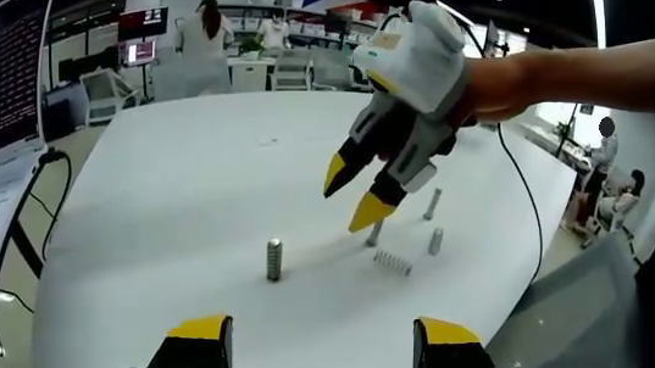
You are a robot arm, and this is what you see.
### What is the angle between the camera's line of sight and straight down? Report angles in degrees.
60

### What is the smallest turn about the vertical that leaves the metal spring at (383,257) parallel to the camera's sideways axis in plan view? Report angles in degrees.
30

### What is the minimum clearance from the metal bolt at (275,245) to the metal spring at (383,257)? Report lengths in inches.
4.9

